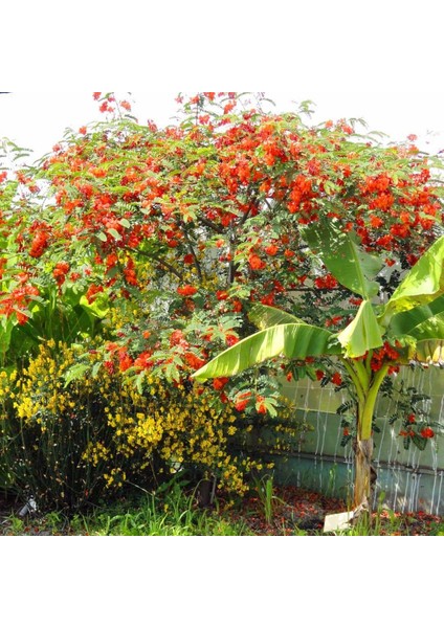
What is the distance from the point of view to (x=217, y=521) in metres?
5.81

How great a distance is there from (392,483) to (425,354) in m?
1.39

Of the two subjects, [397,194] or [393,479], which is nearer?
[397,194]

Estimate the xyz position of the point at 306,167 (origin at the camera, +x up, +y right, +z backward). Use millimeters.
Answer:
(860, 496, -5008)

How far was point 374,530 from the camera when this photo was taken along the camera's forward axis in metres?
5.67

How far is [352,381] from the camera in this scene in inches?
232

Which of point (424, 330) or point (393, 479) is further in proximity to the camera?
point (393, 479)

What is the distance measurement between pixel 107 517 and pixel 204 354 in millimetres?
1485

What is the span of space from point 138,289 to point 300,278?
1125mm

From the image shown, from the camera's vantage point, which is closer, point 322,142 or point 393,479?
point 322,142

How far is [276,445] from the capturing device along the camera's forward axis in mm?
6383

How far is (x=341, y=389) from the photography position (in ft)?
21.5

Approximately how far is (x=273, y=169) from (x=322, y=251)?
0.68m

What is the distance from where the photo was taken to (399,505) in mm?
6258

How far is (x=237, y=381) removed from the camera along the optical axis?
5.32 meters

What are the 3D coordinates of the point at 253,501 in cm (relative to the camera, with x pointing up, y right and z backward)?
(-138, 23, -623)

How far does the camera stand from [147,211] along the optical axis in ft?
16.3

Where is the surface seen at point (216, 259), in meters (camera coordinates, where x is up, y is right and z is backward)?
(0.40, -0.04, -6.16)

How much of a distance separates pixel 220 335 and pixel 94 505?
6.17 ft

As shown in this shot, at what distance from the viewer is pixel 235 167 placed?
5.21 m

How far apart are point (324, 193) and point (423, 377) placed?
1.81 m
